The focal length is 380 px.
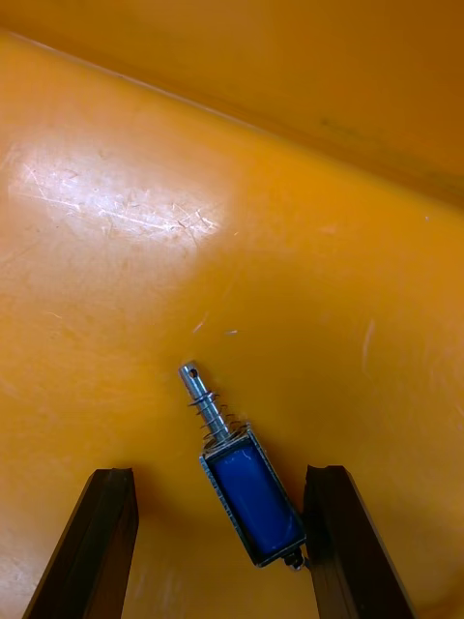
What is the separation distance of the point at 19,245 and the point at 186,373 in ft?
0.20

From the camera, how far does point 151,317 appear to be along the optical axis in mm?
107

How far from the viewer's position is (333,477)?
3.67 inches

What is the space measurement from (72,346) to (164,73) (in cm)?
7.9

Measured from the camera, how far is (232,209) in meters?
0.11

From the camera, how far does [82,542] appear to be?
78 mm

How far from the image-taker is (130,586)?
0.11 meters

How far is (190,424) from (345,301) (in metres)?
0.06

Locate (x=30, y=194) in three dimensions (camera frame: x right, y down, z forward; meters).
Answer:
(-0.055, -0.030, 0.107)

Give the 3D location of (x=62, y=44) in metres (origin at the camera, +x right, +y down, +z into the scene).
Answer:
(-0.045, -0.071, 0.105)

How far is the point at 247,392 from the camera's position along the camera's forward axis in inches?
4.23

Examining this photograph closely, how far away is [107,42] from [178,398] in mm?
98

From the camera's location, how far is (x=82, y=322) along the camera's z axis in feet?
0.35

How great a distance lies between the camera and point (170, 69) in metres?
0.10

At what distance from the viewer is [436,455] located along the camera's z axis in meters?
0.11

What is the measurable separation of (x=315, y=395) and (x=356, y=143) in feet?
0.23

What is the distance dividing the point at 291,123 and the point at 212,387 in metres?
0.08

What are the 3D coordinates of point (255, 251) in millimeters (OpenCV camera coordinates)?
(9, -14, 108)
